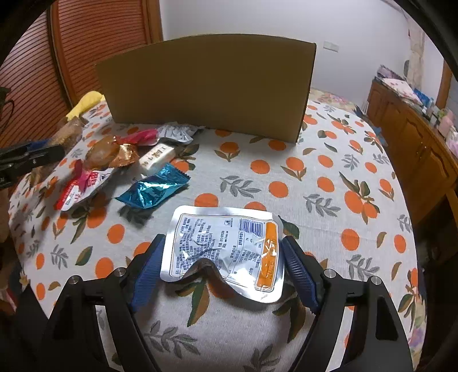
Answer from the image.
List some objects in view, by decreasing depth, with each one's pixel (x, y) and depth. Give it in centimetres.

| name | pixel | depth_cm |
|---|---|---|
| yellow object | [91, 98] | 49.8 |
| brown wrapped candy | [99, 156] | 15.8 |
| brown cardboard box | [255, 84] | 15.6 |
| blue foil candy | [148, 193] | 13.9 |

